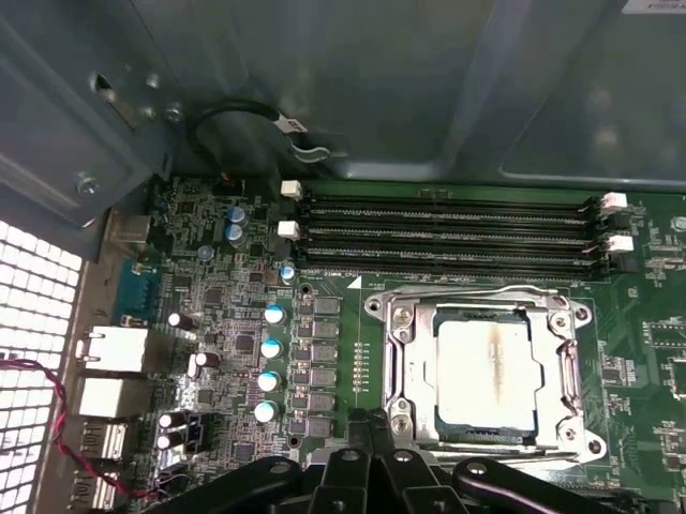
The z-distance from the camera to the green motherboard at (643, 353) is 7.4 in.
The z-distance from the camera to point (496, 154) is 7.4 in.
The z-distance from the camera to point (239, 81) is 6.0 in.
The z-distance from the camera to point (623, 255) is 7.2 in.
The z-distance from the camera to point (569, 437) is 6.8 in.
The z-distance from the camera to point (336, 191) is 8.3 in.
